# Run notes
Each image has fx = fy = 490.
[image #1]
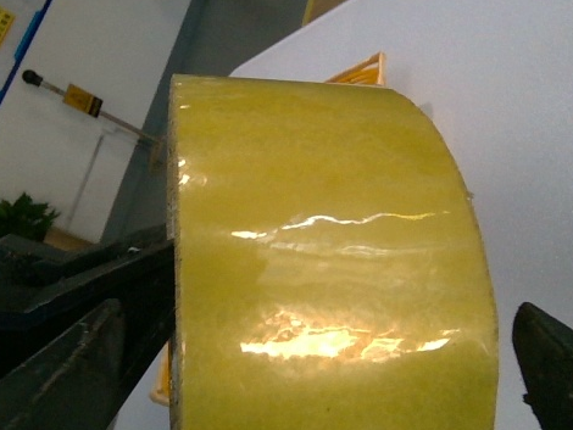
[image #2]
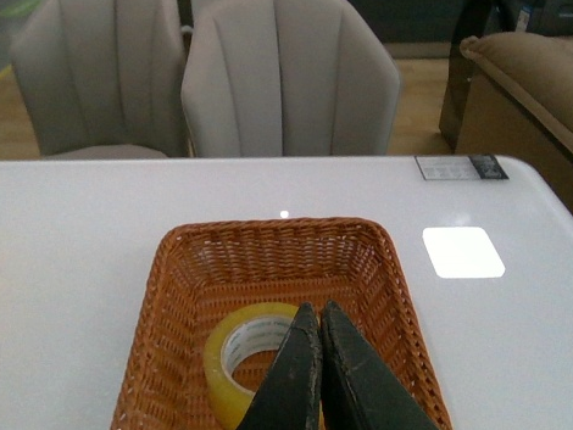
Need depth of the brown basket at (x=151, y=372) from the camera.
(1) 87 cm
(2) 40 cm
2

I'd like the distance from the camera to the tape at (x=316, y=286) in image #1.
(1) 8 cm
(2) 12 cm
1

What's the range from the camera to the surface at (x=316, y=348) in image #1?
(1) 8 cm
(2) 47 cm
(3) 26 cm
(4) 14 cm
1

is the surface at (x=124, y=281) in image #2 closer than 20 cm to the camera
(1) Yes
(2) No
2

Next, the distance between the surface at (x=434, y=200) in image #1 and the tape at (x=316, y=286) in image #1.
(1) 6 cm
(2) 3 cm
2

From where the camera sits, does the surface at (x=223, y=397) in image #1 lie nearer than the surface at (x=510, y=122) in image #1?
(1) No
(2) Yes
2

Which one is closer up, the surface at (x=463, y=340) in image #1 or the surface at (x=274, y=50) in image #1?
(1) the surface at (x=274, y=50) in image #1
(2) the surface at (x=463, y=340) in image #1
2

